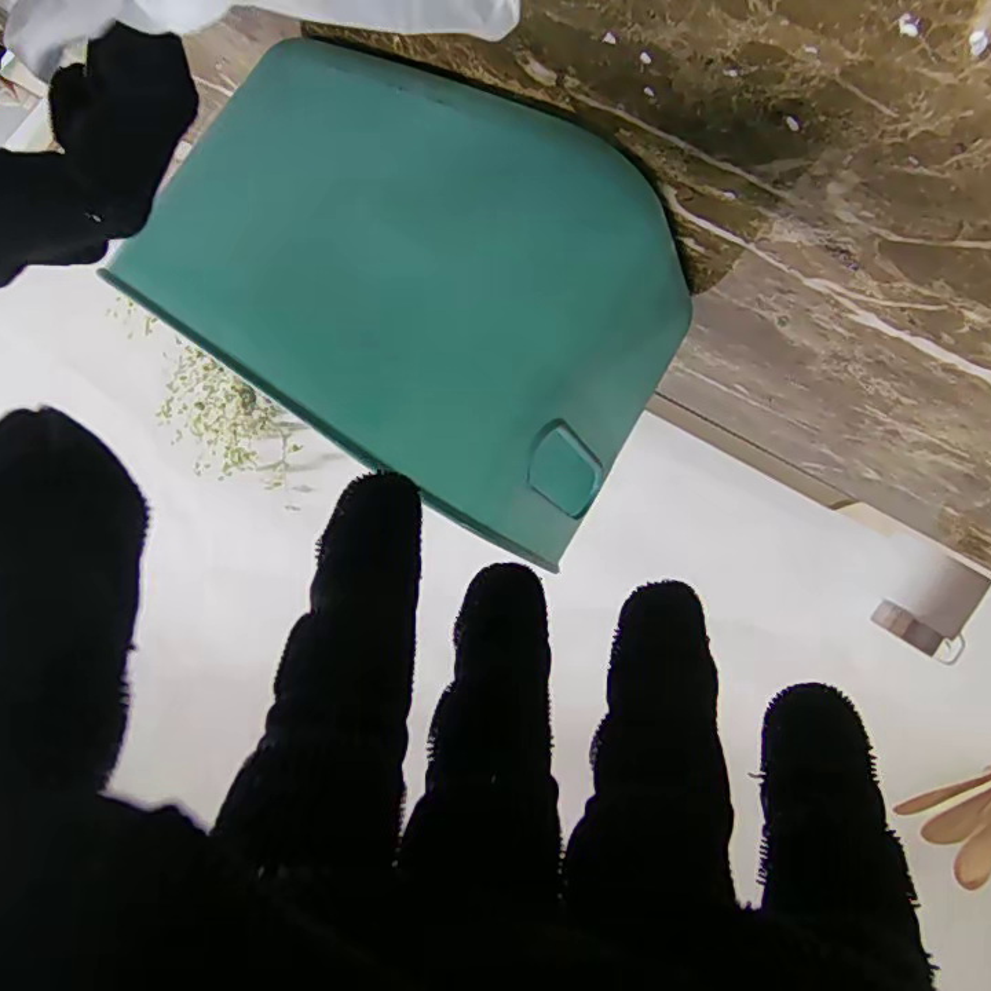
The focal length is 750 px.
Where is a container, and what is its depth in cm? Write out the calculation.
Position in the image: (424, 291)
Endpoints: (321, 432), (529, 106)
Size in pixels = sqrt((529 - 321)^2 + (432 - 106)^2) = 387 px
Actual size ≈ 14.4 cm
Depth = focal length * actual size / size in pixels = 750 * 14.4 / 387 = 27.9 cm
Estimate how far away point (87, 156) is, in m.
0.186
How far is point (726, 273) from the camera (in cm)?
31.7
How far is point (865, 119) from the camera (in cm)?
19.5
